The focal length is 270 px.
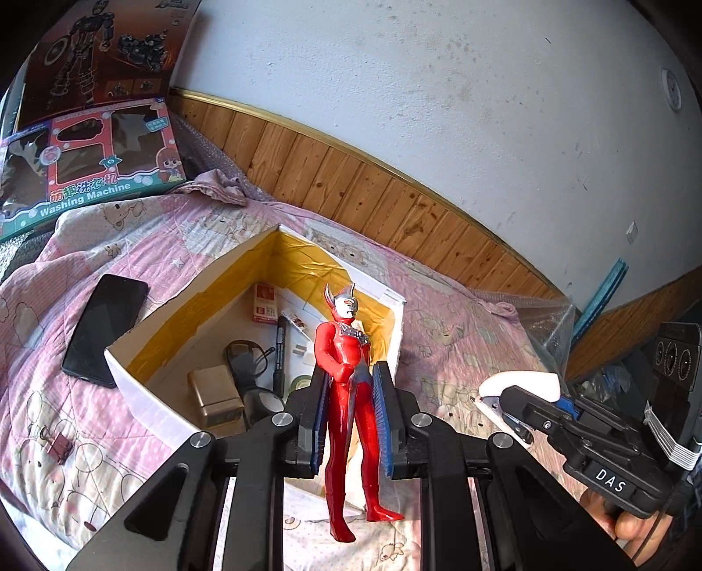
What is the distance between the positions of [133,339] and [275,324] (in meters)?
0.241

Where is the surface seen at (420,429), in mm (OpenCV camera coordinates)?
(21, 40, 73)

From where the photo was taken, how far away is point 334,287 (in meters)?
0.415

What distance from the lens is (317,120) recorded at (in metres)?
0.573

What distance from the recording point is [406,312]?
614mm

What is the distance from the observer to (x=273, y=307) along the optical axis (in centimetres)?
40.5

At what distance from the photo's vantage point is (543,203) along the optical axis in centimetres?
68.3

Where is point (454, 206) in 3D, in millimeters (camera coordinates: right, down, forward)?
(304, -269, 719)

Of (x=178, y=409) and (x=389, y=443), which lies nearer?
(x=389, y=443)

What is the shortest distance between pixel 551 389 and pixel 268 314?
362 mm

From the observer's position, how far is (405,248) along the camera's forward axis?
2.623 ft

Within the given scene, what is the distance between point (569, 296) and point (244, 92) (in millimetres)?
1426

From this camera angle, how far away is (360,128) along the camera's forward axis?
1.930 ft

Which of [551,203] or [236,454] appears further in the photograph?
[551,203]

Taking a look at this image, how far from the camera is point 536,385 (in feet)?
0.454

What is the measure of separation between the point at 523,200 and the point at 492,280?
30.9 centimetres

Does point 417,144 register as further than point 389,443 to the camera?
Yes
